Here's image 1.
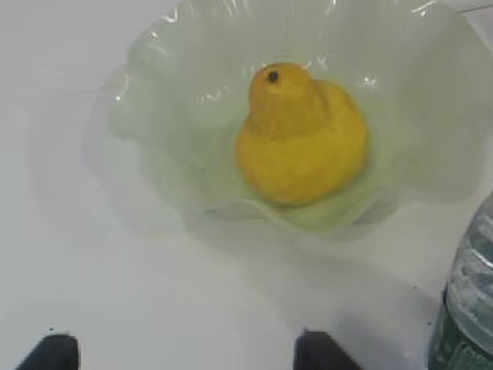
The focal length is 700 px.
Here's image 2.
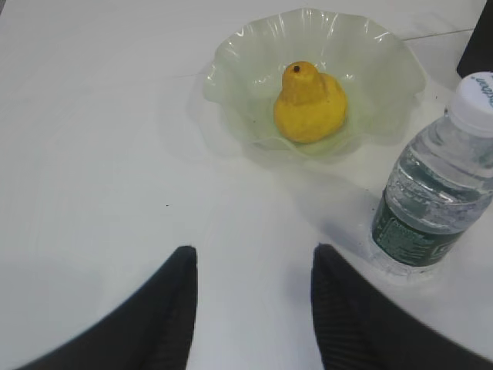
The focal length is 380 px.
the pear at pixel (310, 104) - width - 6.8 cm
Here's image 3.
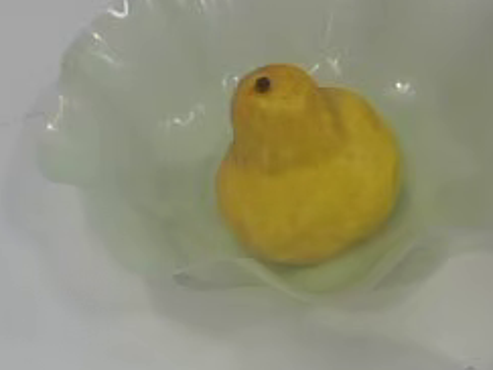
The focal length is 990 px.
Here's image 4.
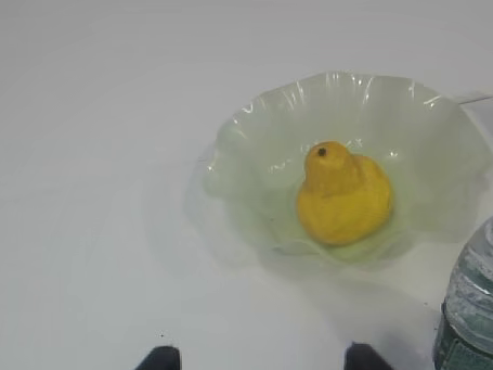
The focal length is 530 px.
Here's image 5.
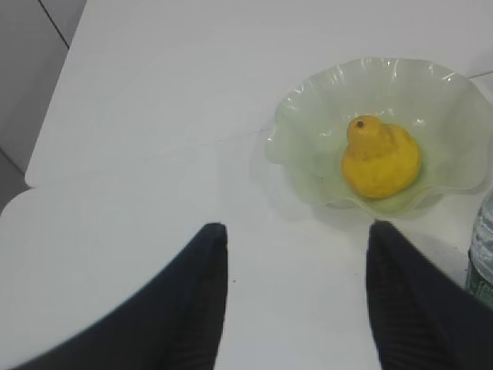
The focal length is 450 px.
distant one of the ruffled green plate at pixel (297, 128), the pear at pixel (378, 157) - the ruffled green plate
